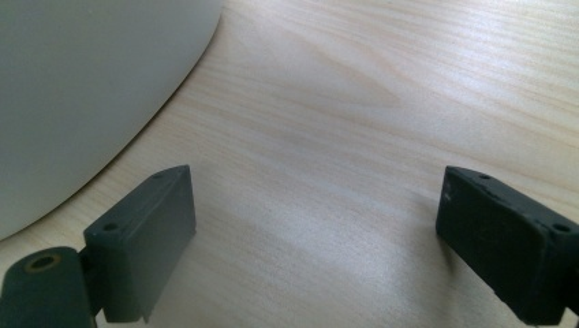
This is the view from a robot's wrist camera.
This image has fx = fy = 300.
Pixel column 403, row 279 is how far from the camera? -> approx. 10.4 cm
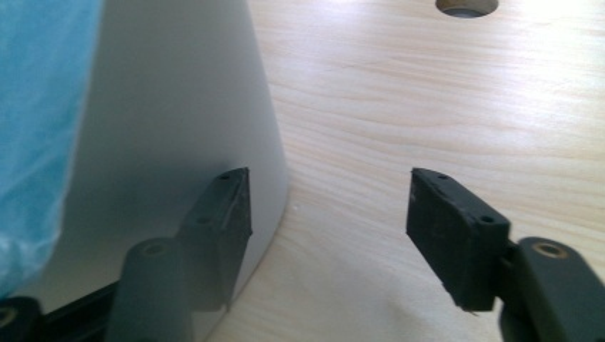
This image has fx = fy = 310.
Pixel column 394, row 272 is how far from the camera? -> approx. 14.7 cm
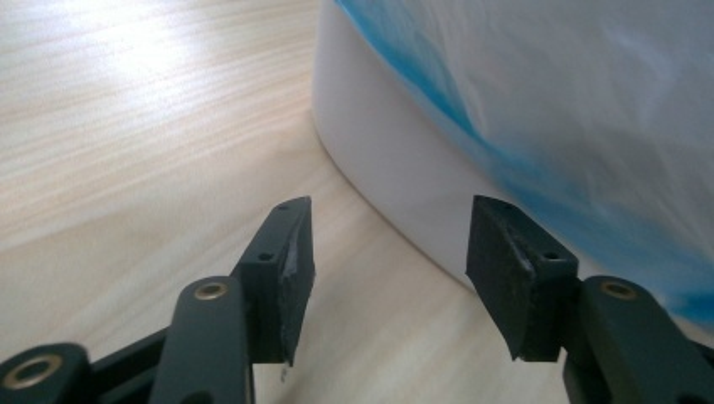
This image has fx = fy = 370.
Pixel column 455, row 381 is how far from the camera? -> approx. 13.1 cm
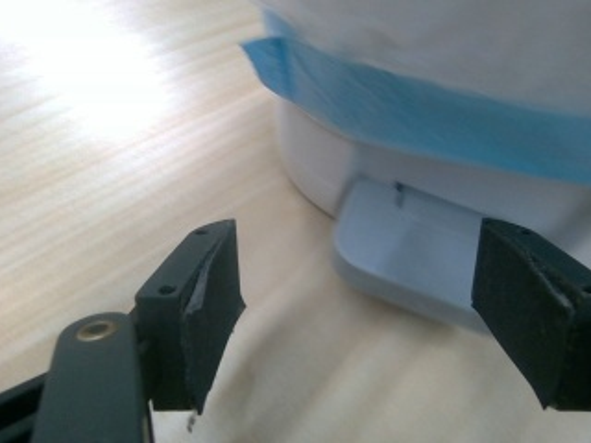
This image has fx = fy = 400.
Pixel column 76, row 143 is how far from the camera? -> approx. 18.1 cm
